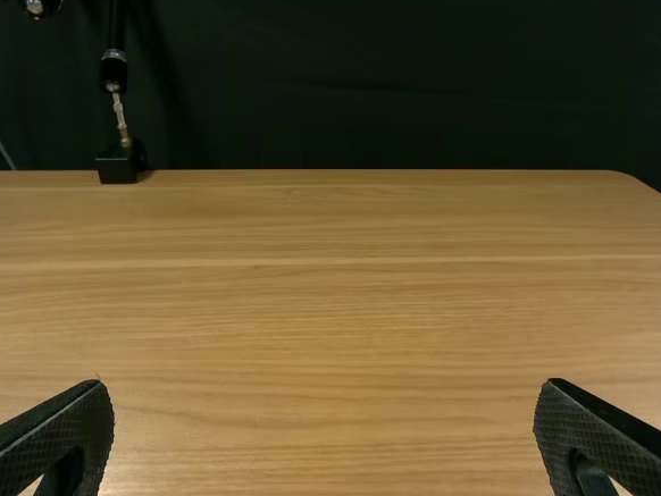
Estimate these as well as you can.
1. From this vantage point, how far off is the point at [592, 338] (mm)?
340
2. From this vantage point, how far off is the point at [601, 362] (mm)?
318
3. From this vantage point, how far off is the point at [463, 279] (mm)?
401
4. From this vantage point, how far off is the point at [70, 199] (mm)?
522
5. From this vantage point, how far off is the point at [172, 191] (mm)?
546
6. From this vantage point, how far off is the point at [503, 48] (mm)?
633
